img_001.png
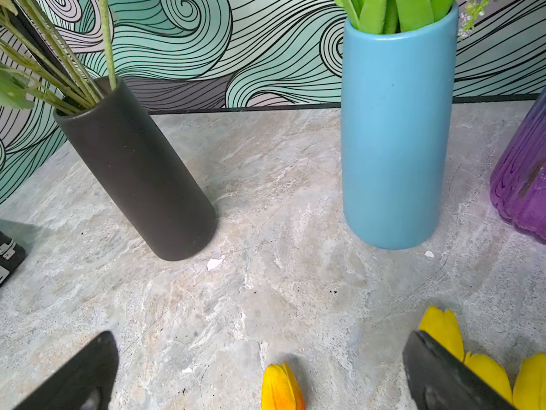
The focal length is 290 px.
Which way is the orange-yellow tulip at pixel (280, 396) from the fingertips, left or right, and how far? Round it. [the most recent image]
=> right 0.02 m
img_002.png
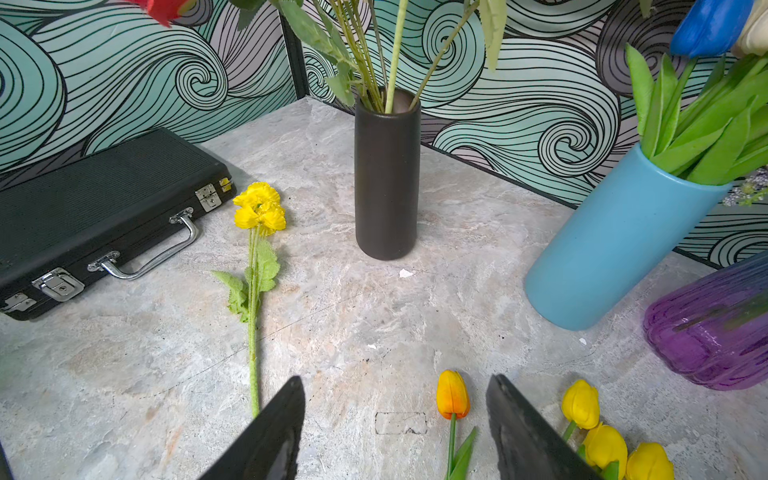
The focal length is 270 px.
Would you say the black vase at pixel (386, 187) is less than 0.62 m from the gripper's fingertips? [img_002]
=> yes
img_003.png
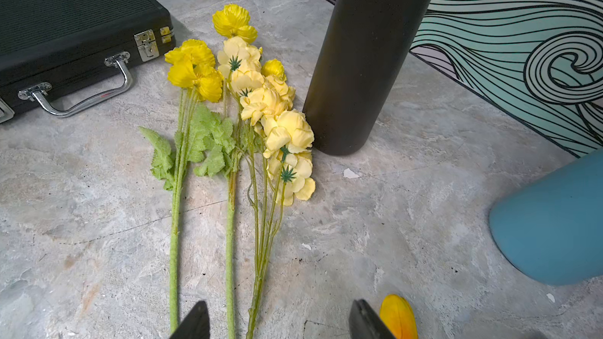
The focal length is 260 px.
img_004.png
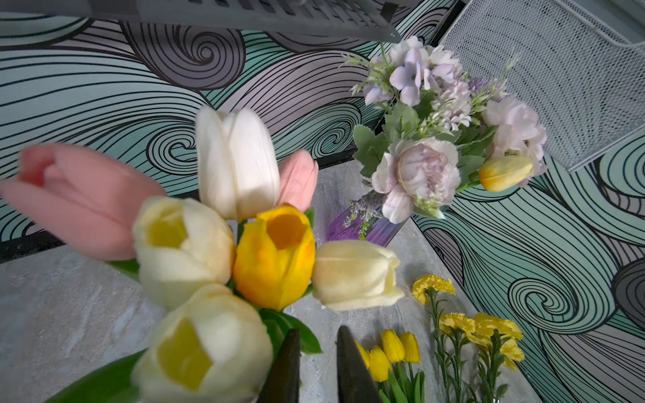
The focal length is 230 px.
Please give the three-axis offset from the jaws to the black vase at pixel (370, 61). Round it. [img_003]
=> right 0.09 m; up 0.06 m; forward 0.21 m
